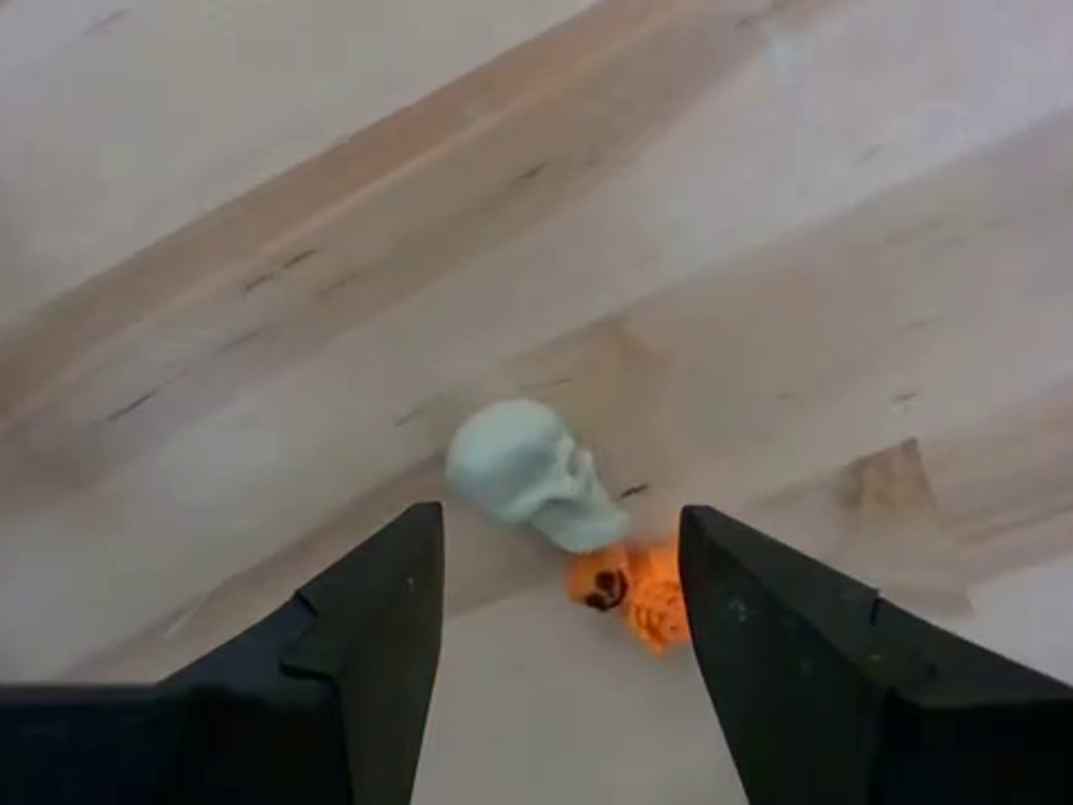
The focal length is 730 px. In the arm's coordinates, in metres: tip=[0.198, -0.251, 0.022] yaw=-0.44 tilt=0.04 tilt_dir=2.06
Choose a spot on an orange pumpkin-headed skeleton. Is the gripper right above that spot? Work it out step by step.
Orange pumpkin-headed skeleton: at (622, 580)
Going straight down, the gripper lands at: (561, 498)
Error right in the image ~ 0.012 m
Error up in the image ~ -0.019 m
Image right, in the arm's axes = (cos(yaw), sin(yaw)) = (cos(-0.44), sin(-0.44)) = (0.905, -0.426)
Image up, in the arm's axes = (-sin(yaw), cos(yaw)) = (0.426, 0.905)
Move = error right * image right + error up * image up = 0.012 * (0.905, -0.426) + (-0.019) * (0.426, 0.905) = (0.003, -0.022) m
Target = tip + move = (0.198, -0.251) + (0.003, -0.022) = (0.201, -0.273) m
Length of the move = sqrt(0.003**2 + (-0.022)**2) = 0.022 m
Lined up (within 0.02 m)? 0.022 >= 0.02, so no
